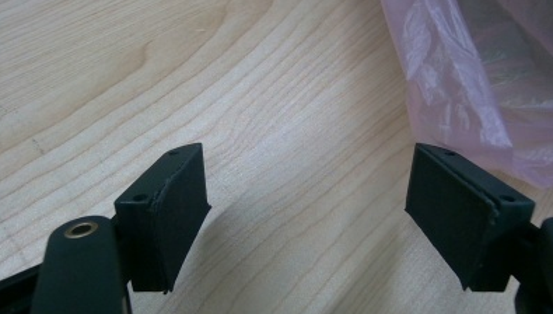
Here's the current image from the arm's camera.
**The pink bag near (479, 83) — depth? Answer in cm. Just the number.**
9.4

**Please tell me whether the point at (507, 269) or the point at (121, 11) is farther from the camera.**
point at (121, 11)

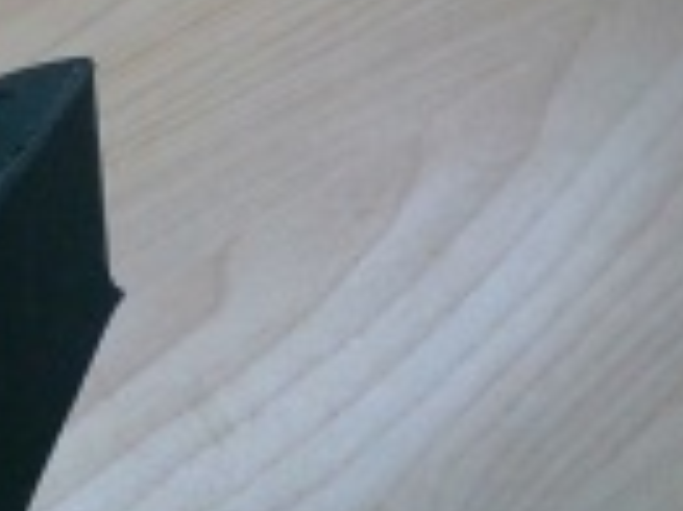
**The point at (388, 331) — depth? Answer in cm. Just the number.**
22.4

**Please tell me whether the point at (440, 435) or the point at (654, 70) is farther from the camera.**
point at (654, 70)

